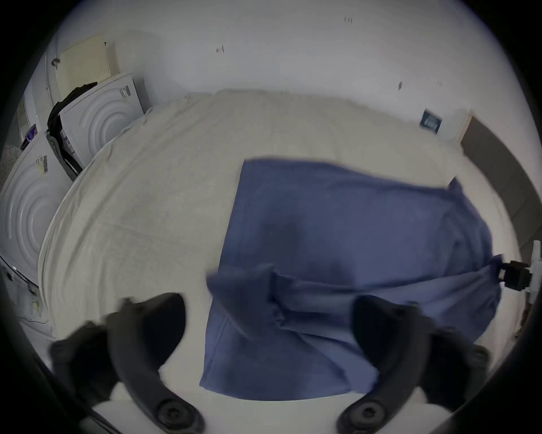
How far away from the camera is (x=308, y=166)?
0.800ft

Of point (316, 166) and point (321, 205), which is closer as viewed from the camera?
point (321, 205)

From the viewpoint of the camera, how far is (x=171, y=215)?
0.196 m

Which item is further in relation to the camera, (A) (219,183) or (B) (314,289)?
(A) (219,183)

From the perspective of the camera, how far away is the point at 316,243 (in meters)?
0.174

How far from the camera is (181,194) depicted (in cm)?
21.6

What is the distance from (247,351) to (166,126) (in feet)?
1.962

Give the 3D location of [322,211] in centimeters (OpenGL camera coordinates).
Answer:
(6.4, 0.8, -19.6)

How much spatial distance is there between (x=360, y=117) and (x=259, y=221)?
546 mm

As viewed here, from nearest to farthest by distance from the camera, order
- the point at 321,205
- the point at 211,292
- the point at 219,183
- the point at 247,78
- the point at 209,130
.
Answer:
the point at 211,292 < the point at 321,205 < the point at 219,183 < the point at 209,130 < the point at 247,78

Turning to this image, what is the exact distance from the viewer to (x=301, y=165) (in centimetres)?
24.4

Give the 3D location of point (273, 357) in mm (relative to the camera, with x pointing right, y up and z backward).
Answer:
(2, -121, -105)

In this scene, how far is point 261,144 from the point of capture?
0.929 feet

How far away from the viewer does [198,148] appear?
287mm

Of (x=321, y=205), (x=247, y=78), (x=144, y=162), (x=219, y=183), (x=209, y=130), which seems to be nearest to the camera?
(x=321, y=205)

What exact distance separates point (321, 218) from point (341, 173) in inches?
3.89

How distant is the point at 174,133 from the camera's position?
34.8 cm

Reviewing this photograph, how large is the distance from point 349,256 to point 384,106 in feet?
3.215

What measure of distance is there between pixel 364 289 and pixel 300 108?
50.8cm

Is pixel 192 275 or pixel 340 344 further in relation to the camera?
pixel 192 275

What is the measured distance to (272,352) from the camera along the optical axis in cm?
10.9

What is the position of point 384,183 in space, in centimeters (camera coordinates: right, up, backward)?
(19.5, 5.9, -23.0)

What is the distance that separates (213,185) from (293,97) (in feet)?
1.900
